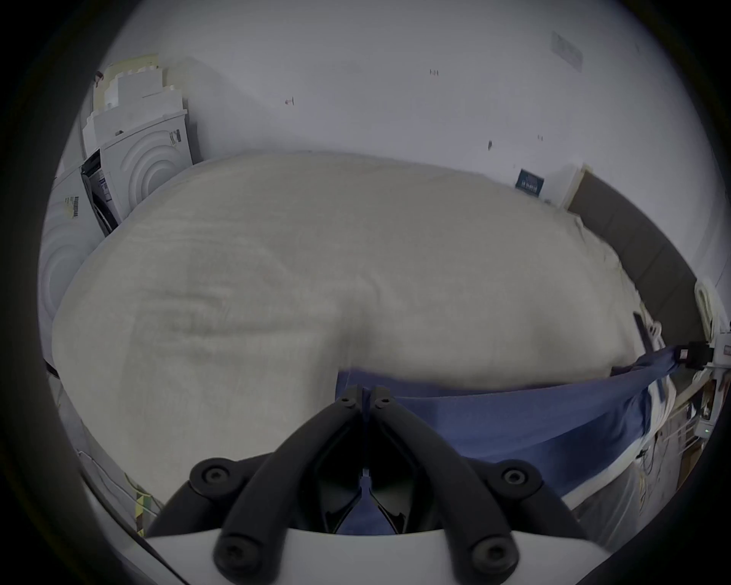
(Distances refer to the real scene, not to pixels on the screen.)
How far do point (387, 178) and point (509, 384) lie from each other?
0.614 metres

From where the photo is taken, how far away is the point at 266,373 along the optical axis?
0.201m

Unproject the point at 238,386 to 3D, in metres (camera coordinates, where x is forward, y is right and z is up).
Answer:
(0.186, -0.133, -0.097)

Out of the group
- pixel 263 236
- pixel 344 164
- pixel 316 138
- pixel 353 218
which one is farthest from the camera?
pixel 316 138

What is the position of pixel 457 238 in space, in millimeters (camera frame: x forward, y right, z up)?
(403, 184, 110)

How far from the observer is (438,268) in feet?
1.099

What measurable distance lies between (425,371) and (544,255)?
47.3 cm

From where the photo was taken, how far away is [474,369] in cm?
22.7

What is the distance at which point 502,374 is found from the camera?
0.223 metres

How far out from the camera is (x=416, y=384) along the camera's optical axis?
0.211 metres

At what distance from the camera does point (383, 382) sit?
210mm

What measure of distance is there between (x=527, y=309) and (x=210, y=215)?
2.188 feet

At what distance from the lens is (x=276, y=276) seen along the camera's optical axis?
0.291 m

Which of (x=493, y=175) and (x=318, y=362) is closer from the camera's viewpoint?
(x=318, y=362)

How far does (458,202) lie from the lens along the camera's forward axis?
1.781 feet

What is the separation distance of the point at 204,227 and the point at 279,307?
0.298 m

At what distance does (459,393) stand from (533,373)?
0.128 m

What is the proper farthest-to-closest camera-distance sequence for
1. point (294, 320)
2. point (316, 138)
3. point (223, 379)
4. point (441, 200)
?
point (316, 138), point (441, 200), point (294, 320), point (223, 379)

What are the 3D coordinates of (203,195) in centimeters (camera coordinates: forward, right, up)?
(46.7, -47.3, 28.2)

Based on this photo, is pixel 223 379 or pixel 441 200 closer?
pixel 223 379

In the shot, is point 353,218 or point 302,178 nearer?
point 353,218

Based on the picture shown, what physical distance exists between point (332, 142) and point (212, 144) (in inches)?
29.40

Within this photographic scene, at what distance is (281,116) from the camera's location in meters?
0.769
